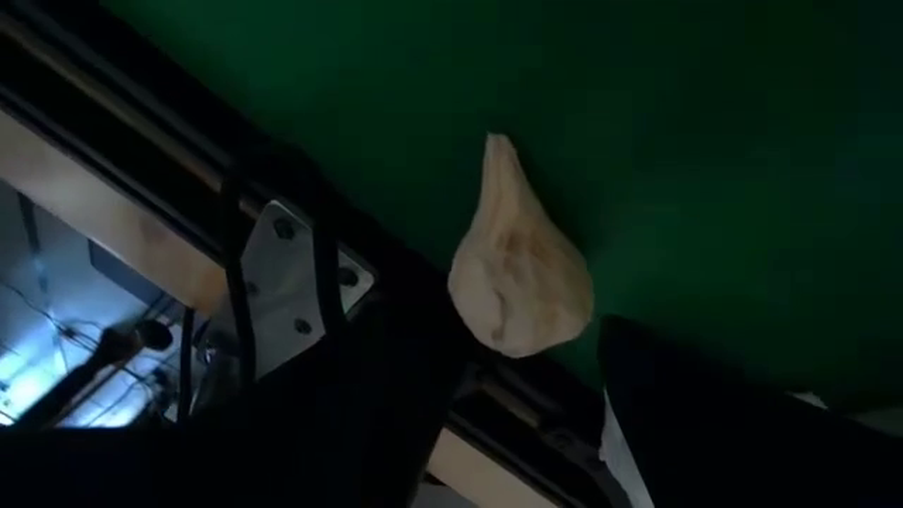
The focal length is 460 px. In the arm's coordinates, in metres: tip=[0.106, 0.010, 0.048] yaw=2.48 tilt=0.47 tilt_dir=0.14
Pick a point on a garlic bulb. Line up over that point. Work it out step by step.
Garlic bulb: at (521, 268)
Spot straight below the gripper: (534, 235)
Offset right in the picture ≈ -0.002 m
Offset up in the picture ≈ -0.008 m
Picture right, in the arm's axes = (cos(yaw), sin(yaw)) = (cos(2.48), sin(2.48)) = (-0.789, 0.614)
Picture up, in the arm's axes = (-sin(yaw), cos(yaw)) = (-0.614, -0.789)
Move = offset right × picture right + offset up × picture up = -0.002 × (-0.789, 0.614) + (-0.008) × (-0.614, -0.789) = (0.006, 0.005) m
New position = tip + move = (0.106, 0.010) + (0.006, 0.005) = (0.112, 0.015) m
Length of the move = √(0.006² + 0.005²) = 0.008 m
Lined up before the move (within 0.02 m)? 0.008 < 0.02, so yes
